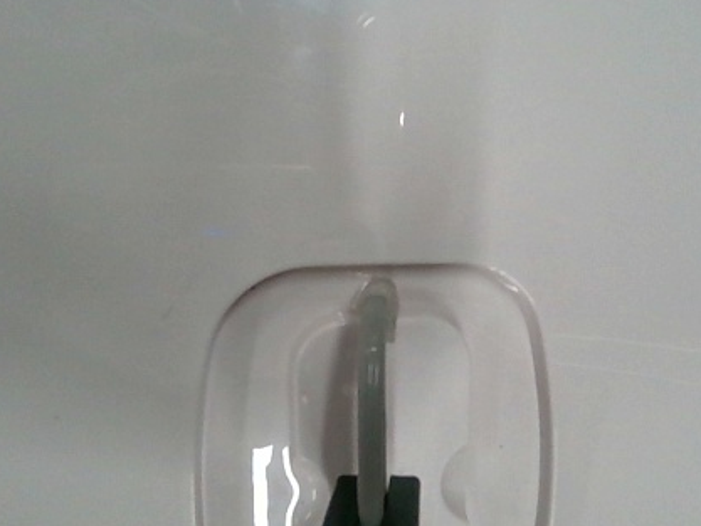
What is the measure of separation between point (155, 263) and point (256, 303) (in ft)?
0.096

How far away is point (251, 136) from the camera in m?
0.183

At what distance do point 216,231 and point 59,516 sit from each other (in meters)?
0.090

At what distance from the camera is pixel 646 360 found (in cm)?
19.2

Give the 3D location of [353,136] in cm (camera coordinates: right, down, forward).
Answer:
(0.1, -3.5, 18.4)

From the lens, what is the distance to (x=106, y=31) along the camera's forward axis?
17.5 cm

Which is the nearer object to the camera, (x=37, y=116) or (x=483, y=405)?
(x=37, y=116)

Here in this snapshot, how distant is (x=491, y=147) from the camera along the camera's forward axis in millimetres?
184

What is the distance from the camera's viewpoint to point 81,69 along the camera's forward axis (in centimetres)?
17.4

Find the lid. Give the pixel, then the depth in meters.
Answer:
(128, 217), 0.181 meters

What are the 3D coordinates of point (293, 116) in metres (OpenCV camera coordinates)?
(-0.015, -0.040, 0.183)

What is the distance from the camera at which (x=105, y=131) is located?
0.177 meters

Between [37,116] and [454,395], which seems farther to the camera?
[454,395]

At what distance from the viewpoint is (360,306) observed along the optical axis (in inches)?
7.20

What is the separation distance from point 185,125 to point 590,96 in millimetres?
113

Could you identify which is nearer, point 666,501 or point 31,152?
point 31,152

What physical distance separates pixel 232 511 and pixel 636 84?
0.560 ft

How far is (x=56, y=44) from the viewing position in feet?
0.565
